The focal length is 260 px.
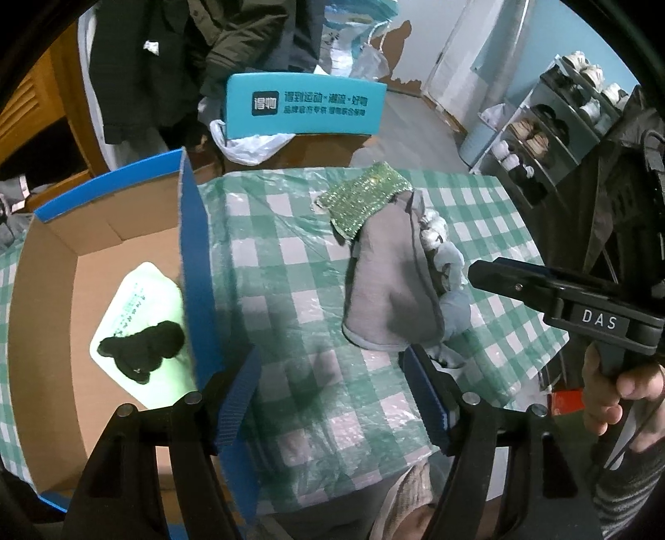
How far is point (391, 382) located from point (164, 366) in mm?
239

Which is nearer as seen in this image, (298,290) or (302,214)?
(298,290)

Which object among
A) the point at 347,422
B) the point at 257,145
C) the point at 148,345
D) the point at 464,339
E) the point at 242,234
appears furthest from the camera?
the point at 257,145

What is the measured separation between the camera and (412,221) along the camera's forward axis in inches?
11.90

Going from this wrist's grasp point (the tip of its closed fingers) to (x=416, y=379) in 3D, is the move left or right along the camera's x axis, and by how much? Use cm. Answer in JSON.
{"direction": "right", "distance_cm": 3.5}

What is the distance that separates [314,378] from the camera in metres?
0.240

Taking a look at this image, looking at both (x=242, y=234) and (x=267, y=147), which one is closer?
(x=242, y=234)

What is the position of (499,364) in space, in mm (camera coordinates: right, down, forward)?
(239, 120, 291)

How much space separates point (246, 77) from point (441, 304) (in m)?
0.488

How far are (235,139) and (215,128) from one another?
0.051 meters

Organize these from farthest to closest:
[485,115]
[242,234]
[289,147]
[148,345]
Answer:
1. [485,115]
2. [289,147]
3. [242,234]
4. [148,345]

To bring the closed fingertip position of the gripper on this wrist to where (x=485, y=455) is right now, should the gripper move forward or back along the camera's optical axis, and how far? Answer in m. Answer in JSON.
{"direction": "back", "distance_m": 0.085}

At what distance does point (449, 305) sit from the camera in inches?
11.09

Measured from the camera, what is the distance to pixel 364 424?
9.02 inches

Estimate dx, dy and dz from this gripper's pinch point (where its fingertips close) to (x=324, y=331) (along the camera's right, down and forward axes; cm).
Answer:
(-0.7, 1.9, 13.6)

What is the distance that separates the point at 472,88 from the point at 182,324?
1870mm

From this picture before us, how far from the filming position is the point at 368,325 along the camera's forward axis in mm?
253

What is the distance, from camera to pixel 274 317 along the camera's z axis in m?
0.252

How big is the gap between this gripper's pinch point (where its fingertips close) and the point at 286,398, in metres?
0.126

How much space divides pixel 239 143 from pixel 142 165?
301 mm

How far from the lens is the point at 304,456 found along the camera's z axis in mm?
198

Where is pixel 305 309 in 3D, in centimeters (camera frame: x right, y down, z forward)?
(-2.8, 3.1, 27.0)

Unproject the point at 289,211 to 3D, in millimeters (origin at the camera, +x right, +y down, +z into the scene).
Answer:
(-53, -88, 314)

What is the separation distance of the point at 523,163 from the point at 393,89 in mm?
1064

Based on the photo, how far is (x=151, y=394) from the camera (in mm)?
187

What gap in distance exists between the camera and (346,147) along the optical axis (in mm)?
578

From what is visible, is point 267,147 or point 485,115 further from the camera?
point 485,115
